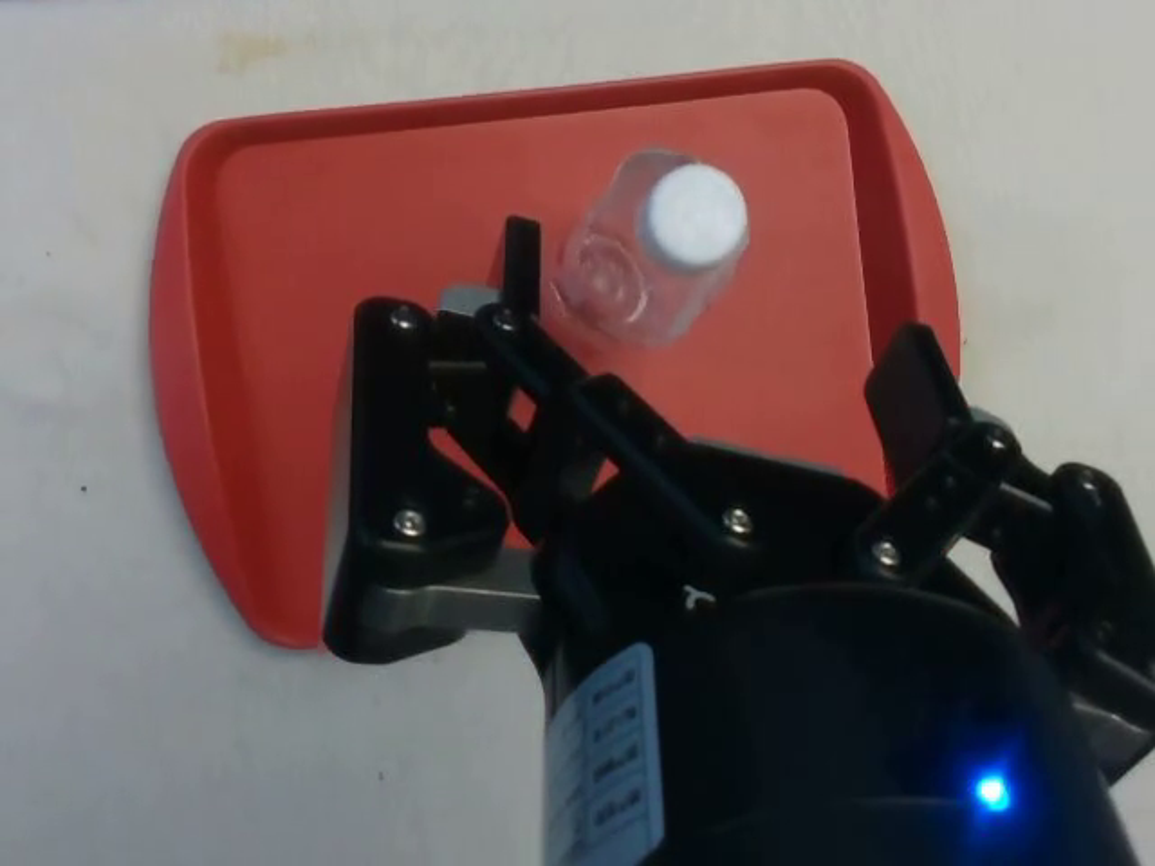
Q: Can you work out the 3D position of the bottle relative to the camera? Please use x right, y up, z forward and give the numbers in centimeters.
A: [2.3, 6.1, 33.5]
